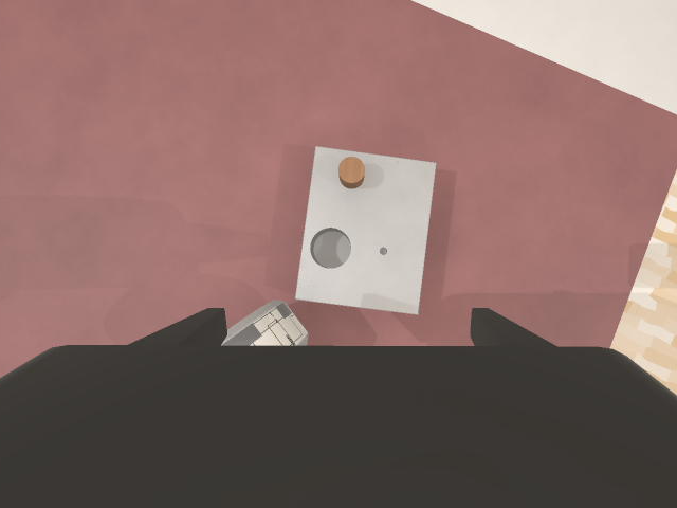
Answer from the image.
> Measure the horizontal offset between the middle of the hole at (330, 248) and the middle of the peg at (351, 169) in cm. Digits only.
5
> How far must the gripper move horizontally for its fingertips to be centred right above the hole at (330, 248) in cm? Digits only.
4
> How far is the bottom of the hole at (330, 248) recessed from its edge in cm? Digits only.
2
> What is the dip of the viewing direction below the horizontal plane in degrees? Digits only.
87
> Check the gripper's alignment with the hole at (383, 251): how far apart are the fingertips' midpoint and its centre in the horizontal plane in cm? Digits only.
4
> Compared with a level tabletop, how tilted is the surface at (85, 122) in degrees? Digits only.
0
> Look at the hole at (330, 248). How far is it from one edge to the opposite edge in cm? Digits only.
3
